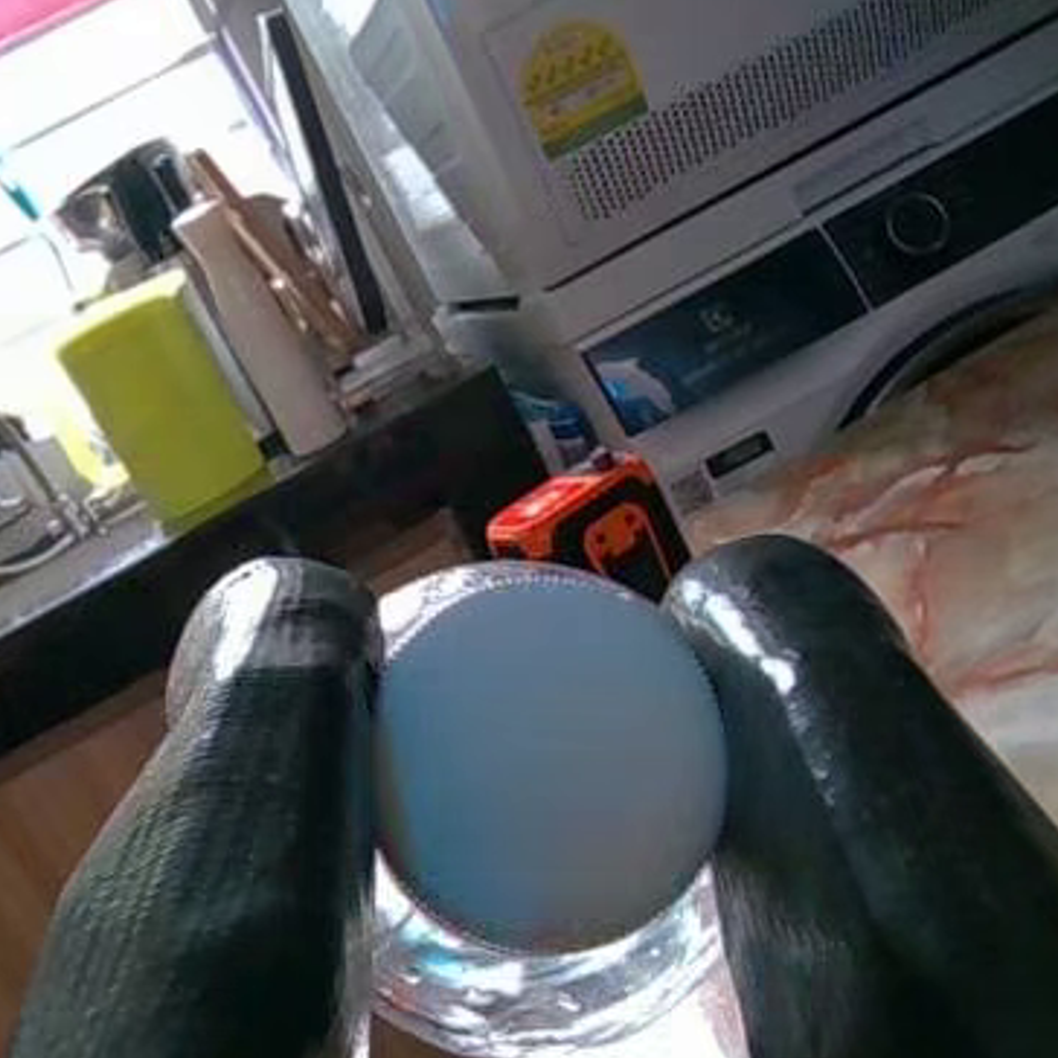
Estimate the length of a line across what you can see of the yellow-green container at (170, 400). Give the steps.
Physical span: about 12.1 cm
Edges: (105, 434), (222, 375)
Apparent span = sqrt((222 - 105)^2 + (434 - 375)^2) = 131 px
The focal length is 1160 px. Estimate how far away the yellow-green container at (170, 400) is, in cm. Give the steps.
Distance from the camera = focal length * physical span / apparent span = 1160 * 12.1 / 131 = 107.1 cm
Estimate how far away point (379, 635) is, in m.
0.094
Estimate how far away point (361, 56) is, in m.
1.151
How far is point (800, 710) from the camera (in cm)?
7.8
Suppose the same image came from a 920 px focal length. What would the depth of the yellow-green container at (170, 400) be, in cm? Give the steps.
Distance from the camera = focal length * physical span / apparent span = 920 * 12.1 / 131 = 85.0 cm
